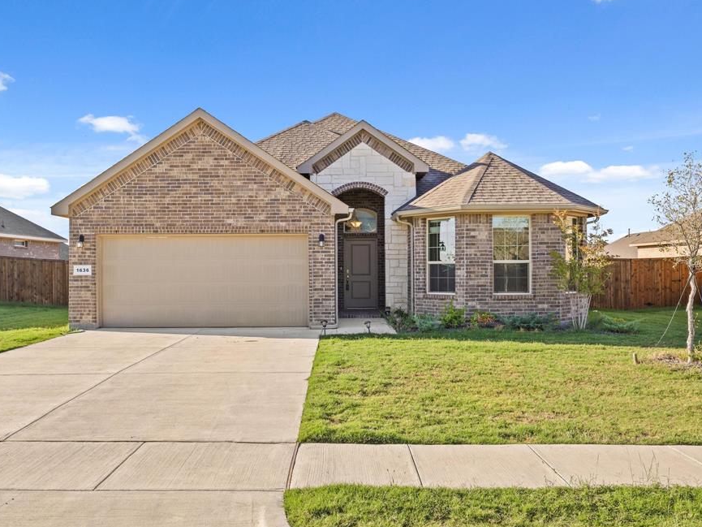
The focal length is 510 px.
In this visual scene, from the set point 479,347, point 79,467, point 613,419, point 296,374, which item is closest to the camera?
point 79,467

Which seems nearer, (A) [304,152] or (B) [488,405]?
(B) [488,405]

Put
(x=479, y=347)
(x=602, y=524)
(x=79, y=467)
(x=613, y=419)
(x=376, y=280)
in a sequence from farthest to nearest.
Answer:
(x=376, y=280) > (x=479, y=347) > (x=613, y=419) > (x=79, y=467) > (x=602, y=524)

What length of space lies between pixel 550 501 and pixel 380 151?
12.5m

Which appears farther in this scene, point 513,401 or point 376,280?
point 376,280

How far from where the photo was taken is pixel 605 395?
22.1 ft

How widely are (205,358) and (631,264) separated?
15517mm

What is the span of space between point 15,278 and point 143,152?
11779 millimetres

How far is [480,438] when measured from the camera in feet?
17.2

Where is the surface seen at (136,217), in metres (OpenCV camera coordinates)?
(-5.31, -1.15, 12.65)

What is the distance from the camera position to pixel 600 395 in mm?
6745

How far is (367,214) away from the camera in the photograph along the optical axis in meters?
16.5

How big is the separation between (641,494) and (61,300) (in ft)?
68.5

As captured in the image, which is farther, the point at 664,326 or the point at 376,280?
the point at 376,280

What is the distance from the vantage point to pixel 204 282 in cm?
1289

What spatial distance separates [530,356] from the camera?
902 centimetres

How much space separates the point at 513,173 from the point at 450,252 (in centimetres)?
290

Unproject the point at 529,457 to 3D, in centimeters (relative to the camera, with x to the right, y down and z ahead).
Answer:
(165, 180, 480)

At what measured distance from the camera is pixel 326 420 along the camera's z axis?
5.75m

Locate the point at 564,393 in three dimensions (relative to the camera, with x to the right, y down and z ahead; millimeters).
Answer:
(2817, 1714, 6854)

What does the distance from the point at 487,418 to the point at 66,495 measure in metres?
4.21

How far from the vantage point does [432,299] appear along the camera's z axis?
1338 centimetres

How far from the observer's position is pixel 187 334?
11956 mm
